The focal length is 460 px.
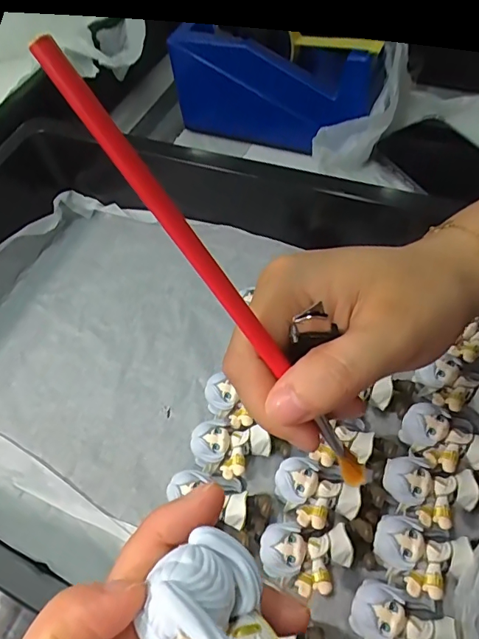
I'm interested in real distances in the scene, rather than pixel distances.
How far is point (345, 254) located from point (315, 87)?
0.947 feet

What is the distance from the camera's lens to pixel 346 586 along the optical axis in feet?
0.85

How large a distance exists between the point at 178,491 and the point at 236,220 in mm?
204

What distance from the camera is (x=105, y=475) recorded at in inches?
12.29

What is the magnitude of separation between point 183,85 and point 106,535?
1.298 ft

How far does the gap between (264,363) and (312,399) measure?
0.067 feet

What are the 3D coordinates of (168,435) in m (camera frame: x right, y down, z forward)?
(-0.049, 0.081, 0.322)

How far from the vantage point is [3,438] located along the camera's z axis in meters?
0.33

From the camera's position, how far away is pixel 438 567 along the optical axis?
241 millimetres

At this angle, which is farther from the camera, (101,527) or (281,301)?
(101,527)

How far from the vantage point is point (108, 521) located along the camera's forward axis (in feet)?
0.97

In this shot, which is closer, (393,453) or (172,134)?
(393,453)

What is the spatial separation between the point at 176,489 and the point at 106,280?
19.7cm

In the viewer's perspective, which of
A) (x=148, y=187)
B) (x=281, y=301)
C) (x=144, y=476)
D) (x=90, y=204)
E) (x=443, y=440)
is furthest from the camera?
(x=90, y=204)

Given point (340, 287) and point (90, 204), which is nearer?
point (340, 287)

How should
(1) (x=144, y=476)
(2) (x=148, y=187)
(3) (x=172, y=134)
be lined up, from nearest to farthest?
(2) (x=148, y=187) < (1) (x=144, y=476) < (3) (x=172, y=134)

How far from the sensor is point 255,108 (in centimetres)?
43.4

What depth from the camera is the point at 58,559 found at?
0.28 meters

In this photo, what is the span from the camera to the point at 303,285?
15.7cm

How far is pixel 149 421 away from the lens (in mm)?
329

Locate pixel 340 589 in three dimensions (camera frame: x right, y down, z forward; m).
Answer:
(0.057, 0.152, 0.260)

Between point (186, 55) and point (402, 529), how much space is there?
1.349 feet

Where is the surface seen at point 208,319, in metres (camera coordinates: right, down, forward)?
(-0.024, 0.000, 0.367)
